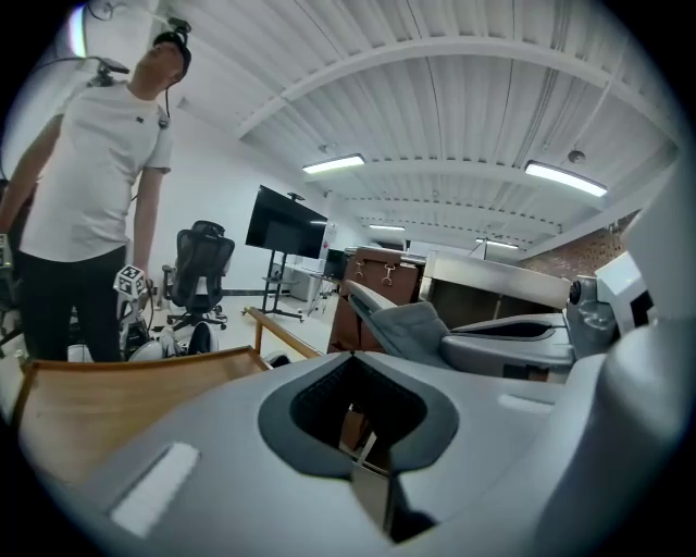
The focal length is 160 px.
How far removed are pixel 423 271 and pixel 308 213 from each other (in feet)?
7.076

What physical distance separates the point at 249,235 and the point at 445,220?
4710mm

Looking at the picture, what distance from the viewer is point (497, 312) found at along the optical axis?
2.062 feet

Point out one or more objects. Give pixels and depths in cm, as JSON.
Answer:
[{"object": "slipper", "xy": [410, 326], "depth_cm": 14.7}]

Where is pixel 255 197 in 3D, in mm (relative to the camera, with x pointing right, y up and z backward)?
(-1678, 1400, -2542)

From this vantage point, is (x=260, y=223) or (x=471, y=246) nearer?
(x=260, y=223)

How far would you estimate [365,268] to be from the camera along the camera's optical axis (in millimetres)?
548

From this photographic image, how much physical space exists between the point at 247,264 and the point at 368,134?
9.586ft

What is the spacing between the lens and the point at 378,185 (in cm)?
334.5

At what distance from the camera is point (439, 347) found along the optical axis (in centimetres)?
12.3

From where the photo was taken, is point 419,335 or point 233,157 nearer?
point 419,335

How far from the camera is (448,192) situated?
9.111 feet

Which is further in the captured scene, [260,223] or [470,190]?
[470,190]

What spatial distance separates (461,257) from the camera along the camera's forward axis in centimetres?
38.8

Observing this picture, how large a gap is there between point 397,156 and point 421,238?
326.1cm

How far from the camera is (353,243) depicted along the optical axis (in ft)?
18.384

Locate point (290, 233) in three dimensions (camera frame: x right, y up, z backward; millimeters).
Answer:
(-777, 567, -2104)

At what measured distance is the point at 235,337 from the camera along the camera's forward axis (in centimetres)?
146.3
